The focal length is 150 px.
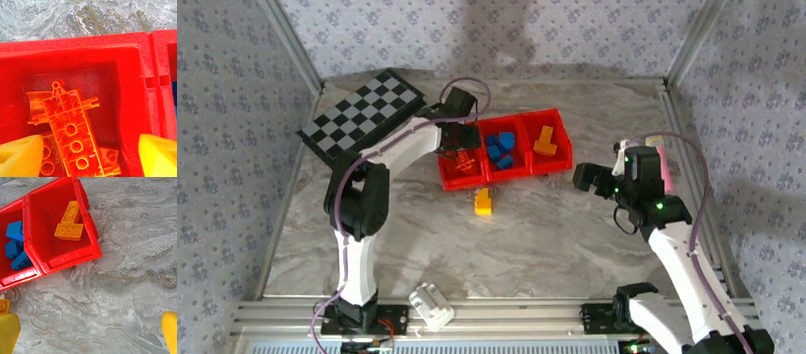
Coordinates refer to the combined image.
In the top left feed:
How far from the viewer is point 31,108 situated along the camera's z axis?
0.467 ft

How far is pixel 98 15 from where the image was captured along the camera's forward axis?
17.4cm

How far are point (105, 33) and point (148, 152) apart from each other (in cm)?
14.0

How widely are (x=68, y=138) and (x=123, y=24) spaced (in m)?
0.15

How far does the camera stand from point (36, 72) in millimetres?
148

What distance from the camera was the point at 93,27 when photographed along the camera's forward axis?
0.17 metres

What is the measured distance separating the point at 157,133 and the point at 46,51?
0.09m

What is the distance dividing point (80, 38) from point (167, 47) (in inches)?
2.49

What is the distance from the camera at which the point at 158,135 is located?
3.80 inches

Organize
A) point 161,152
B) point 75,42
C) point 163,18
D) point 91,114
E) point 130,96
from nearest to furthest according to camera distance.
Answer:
point 161,152
point 75,42
point 130,96
point 91,114
point 163,18

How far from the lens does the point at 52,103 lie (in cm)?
12.6

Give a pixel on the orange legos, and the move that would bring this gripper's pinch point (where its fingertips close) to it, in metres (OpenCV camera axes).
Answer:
(69, 129), offset (-0.017, -0.001, 0.030)

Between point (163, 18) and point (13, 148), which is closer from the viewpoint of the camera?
point (13, 148)

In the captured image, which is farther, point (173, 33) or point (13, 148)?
point (173, 33)

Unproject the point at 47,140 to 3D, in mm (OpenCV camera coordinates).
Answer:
(-40, 52, 141)

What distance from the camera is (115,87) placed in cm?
14.8

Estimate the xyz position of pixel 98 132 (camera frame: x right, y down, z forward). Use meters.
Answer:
(0.012, 0.050, 0.165)

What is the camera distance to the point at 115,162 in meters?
0.14
